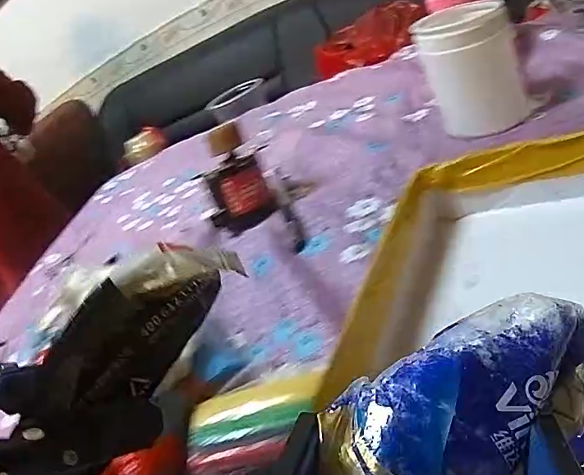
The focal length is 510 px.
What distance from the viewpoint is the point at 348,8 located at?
1.463m

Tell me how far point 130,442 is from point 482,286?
19.9 cm

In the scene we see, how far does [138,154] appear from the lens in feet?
5.117

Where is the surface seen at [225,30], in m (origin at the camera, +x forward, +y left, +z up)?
(1.718, 0.271, 0.740)

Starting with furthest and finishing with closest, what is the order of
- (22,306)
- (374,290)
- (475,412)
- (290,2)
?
(290,2) > (22,306) > (374,290) > (475,412)

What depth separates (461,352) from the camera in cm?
11.1

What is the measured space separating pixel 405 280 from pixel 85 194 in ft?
6.080

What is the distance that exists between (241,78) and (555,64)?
1315 mm

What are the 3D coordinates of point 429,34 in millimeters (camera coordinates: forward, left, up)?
(384, -105, 171)

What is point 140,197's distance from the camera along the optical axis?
2.469 feet

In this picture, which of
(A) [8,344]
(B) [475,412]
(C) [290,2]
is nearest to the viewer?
(B) [475,412]

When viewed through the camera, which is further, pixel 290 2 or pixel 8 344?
pixel 290 2

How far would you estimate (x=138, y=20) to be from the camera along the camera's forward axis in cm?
183.2

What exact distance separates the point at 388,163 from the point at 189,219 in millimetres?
242

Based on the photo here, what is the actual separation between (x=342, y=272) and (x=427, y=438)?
0.245 metres

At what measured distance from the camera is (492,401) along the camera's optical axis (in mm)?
103

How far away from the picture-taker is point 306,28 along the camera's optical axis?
1511 millimetres

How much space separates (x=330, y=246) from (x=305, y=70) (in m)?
1.261

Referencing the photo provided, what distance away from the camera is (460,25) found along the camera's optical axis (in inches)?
14.26

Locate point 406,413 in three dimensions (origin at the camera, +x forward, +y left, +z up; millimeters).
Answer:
(106, -25, -39)

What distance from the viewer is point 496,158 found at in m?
0.298

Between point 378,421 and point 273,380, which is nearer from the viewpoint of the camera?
point 378,421

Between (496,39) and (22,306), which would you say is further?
(22,306)
